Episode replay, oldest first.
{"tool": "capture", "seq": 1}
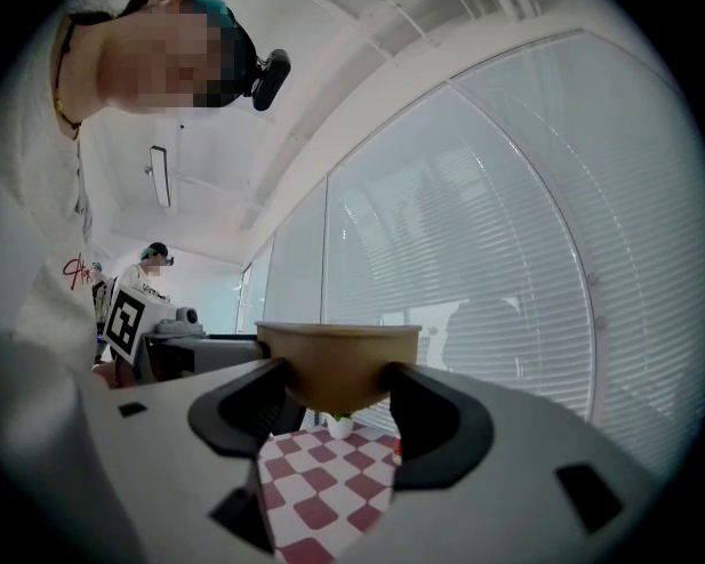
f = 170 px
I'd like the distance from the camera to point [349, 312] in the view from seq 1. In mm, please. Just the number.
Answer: 826
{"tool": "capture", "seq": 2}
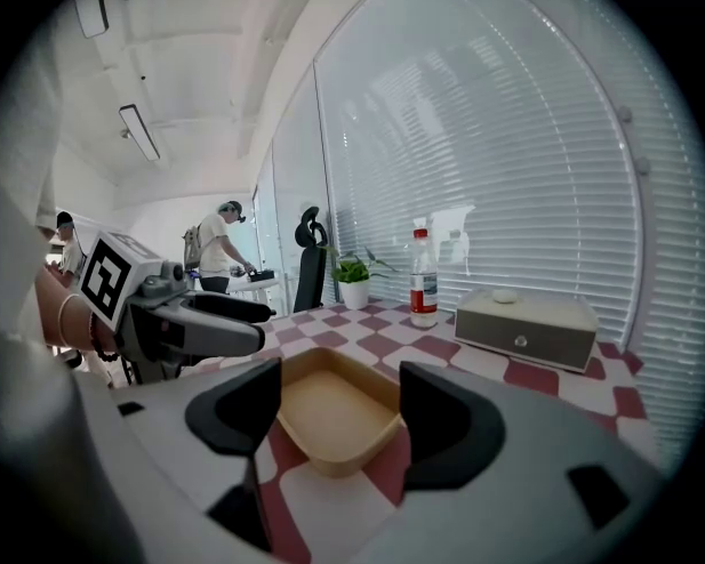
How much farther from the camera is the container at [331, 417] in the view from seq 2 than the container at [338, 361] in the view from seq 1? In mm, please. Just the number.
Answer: 95
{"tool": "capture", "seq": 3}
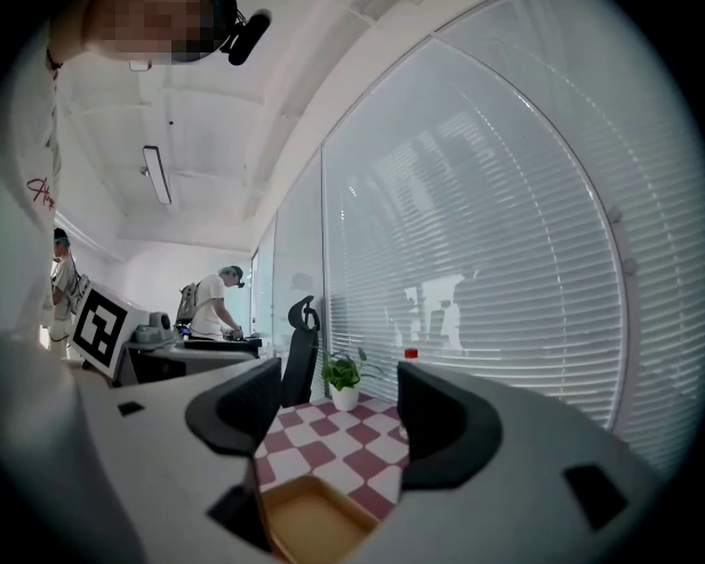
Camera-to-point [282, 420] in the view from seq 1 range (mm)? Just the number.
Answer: 606
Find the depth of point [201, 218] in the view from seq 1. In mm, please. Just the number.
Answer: 2644
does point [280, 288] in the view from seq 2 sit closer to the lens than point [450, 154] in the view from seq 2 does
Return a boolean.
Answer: False
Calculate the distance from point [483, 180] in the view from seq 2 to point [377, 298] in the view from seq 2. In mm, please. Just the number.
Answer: 520
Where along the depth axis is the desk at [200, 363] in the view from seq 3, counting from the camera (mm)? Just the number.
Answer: 94
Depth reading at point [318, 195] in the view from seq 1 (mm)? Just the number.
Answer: 1301
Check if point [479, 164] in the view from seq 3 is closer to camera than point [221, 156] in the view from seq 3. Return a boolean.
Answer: True
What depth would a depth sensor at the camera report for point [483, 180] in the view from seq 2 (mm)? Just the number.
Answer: 340
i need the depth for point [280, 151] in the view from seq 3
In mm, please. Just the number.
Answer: 2056
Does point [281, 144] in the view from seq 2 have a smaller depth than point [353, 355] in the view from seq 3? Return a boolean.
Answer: False
